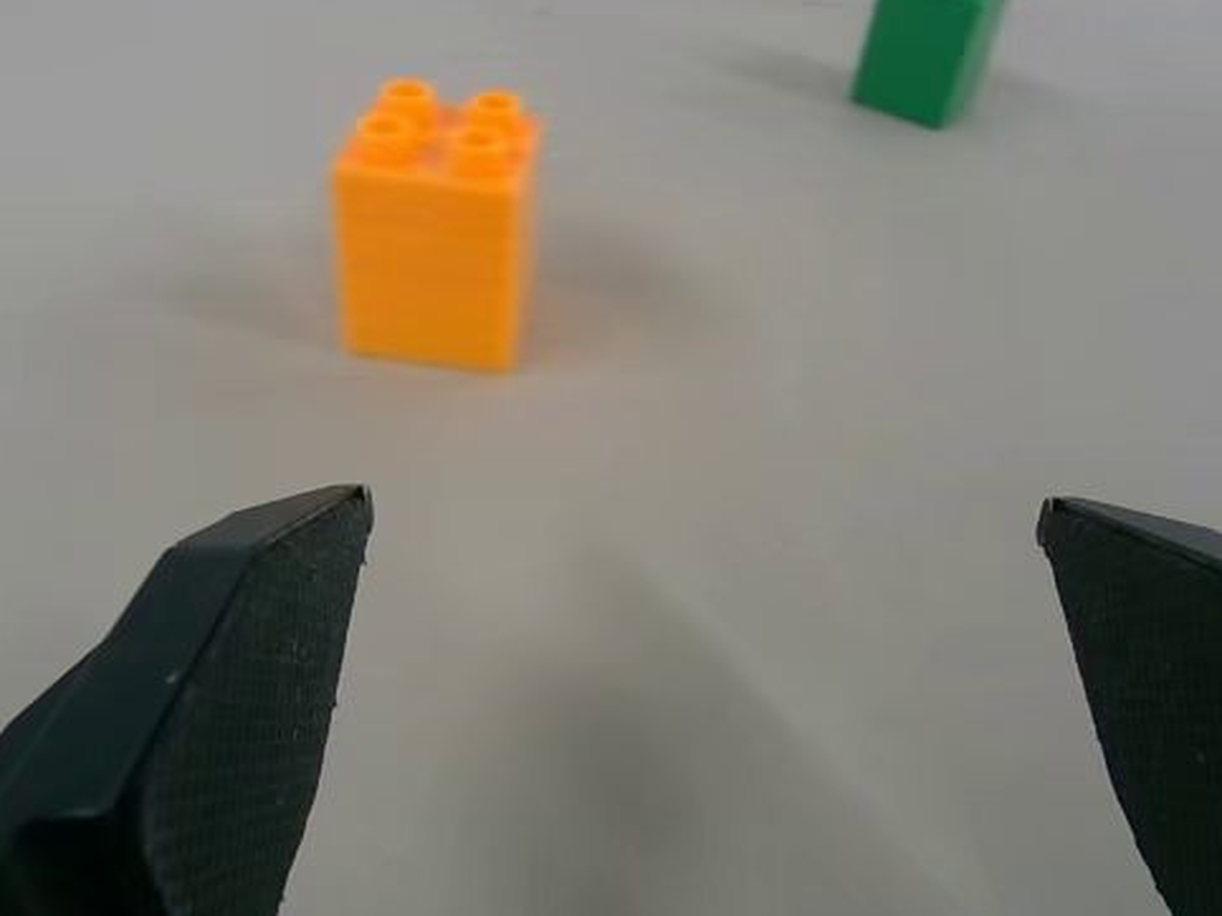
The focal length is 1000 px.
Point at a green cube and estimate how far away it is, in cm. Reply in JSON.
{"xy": [934, 18], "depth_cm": 27.7}
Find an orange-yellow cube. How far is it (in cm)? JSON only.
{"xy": [428, 175], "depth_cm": 17.3}
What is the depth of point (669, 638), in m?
0.15
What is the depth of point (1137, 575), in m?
0.09
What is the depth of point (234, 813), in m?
0.07
